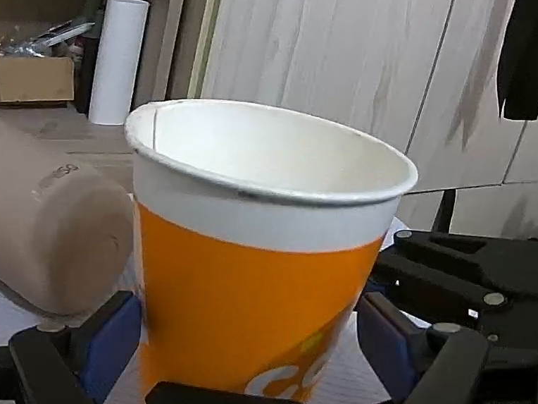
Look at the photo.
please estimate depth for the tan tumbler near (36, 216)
About 22.6 centimetres.

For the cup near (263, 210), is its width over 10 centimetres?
No.

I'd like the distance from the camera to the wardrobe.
Depth: 67.4 centimetres.

